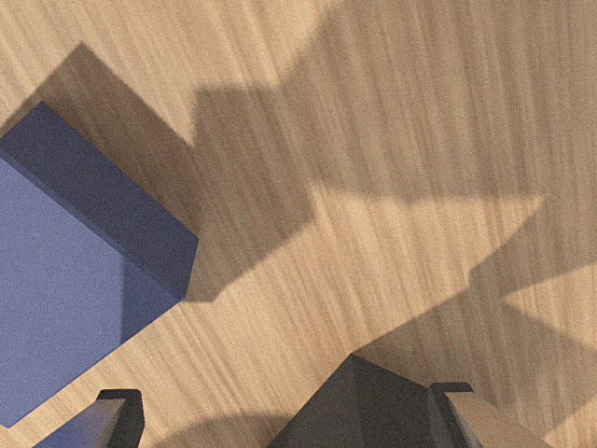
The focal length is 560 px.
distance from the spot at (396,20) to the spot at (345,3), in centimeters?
1.1

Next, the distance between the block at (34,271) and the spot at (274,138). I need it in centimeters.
5.6

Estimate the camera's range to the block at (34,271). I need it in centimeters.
10.8

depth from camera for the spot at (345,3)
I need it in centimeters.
10.7

